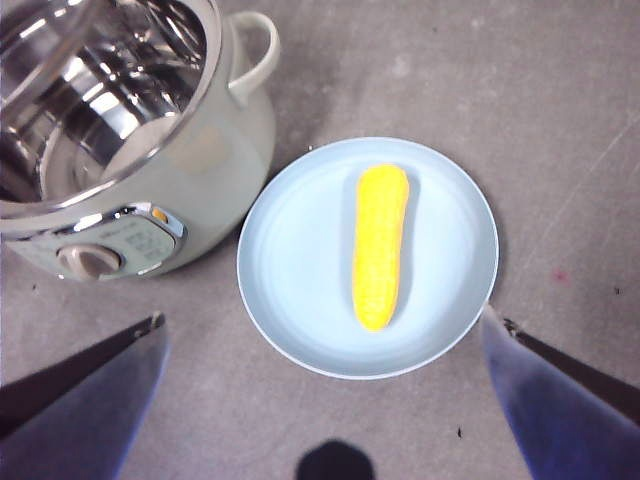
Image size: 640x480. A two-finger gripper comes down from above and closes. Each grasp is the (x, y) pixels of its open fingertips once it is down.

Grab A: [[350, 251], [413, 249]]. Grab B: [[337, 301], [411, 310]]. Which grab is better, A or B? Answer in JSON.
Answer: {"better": "A", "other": "off_balance"}

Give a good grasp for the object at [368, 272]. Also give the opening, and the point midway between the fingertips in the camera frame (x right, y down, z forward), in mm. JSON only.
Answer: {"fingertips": [[345, 247], [416, 253]], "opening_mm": 56, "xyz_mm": [41, 9, 356]}

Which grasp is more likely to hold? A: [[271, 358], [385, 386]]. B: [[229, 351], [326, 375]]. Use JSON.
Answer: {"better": "A", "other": "finger_hits_object"}

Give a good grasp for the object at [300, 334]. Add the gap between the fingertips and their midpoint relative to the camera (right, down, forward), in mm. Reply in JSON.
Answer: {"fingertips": [[274, 333], [378, 383]], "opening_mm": 88, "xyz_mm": [-3, 88, 334]}

